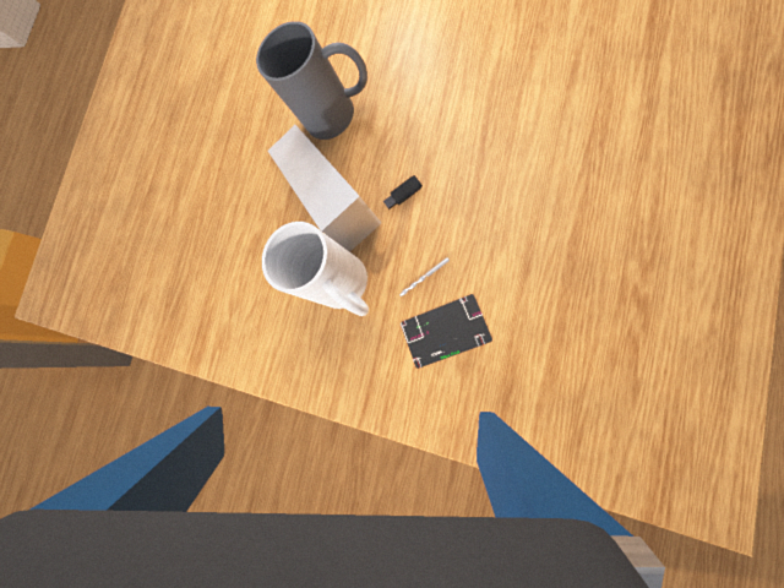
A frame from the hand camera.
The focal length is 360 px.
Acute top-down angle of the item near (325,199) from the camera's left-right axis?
around 51°

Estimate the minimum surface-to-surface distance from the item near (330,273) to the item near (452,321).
around 1.6 inches

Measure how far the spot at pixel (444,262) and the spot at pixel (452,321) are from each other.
around 2.5 inches

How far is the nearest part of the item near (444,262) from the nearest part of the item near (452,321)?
around 1.1 inches

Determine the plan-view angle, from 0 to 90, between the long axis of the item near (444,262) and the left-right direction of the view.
around 34°

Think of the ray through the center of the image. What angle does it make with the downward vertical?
around 19°

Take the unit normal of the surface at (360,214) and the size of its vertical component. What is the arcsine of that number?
around 0°

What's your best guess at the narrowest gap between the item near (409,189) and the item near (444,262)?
around 3.4 inches

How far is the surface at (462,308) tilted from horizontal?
around 0°

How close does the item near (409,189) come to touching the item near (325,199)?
around 0.6 inches

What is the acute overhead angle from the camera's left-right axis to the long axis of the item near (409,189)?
around 33°

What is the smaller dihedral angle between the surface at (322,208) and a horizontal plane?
around 20°

